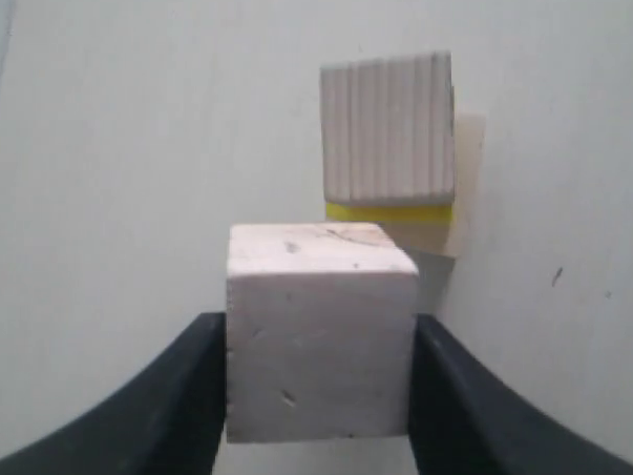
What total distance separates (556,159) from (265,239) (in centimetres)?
29.1

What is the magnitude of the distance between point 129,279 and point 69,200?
87 millimetres

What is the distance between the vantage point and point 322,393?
11.1cm

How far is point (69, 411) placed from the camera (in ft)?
1.439

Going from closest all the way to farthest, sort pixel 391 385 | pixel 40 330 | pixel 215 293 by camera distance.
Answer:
1. pixel 391 385
2. pixel 215 293
3. pixel 40 330

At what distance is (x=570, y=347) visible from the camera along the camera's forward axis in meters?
0.351

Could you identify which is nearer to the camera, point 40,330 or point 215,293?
point 215,293

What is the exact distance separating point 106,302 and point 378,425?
369 mm

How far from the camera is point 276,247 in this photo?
12.1 cm

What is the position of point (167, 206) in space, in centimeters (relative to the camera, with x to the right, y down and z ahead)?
(-12.1, -2.5, 41.8)

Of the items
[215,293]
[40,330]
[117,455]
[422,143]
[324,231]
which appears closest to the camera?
[117,455]

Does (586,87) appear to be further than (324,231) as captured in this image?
Yes

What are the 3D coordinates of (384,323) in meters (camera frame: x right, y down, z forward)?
(0.014, 0.018, 0.110)

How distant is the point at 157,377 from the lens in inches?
3.44

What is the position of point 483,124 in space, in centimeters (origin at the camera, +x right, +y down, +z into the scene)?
(9.2, -6.2, 28.4)

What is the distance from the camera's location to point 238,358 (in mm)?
108

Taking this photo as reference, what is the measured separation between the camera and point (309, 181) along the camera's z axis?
0.391 meters

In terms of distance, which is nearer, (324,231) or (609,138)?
(324,231)

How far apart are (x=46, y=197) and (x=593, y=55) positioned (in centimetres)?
43.7

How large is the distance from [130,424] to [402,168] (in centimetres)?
13.8

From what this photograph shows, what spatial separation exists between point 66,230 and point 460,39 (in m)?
0.349

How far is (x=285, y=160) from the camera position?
1.297 ft

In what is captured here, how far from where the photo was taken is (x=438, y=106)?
0.608ft
